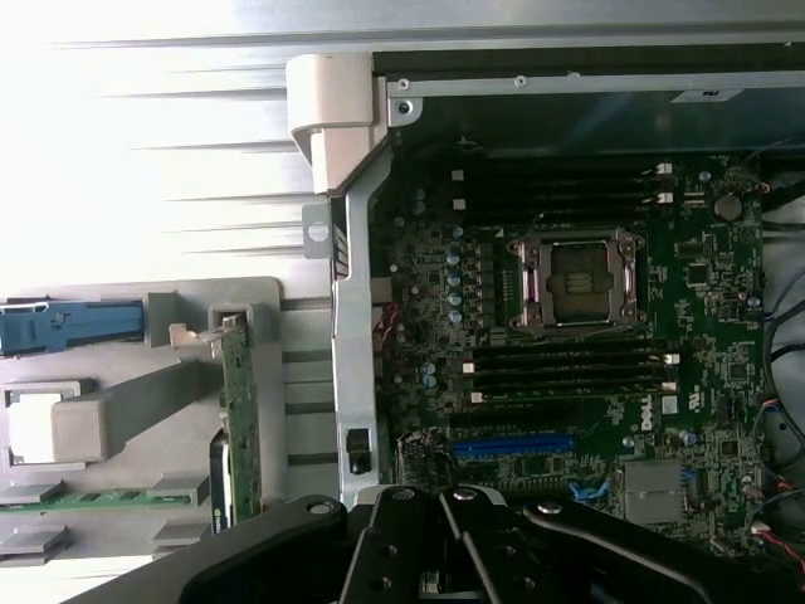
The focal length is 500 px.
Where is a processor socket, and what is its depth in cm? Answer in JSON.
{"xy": [580, 279], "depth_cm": 35.9}
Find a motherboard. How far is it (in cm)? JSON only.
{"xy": [569, 321], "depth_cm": 35.9}
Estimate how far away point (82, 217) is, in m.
0.370
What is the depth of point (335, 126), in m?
0.208
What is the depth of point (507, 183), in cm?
35.4
